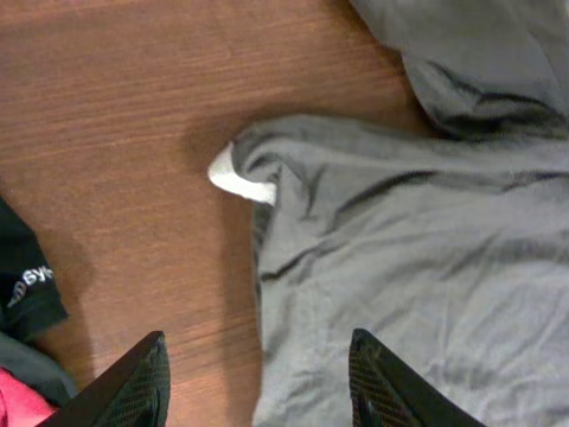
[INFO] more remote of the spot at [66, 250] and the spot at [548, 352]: The spot at [548, 352].
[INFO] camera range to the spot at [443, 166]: 297 mm.
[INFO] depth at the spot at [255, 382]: 287 mm.
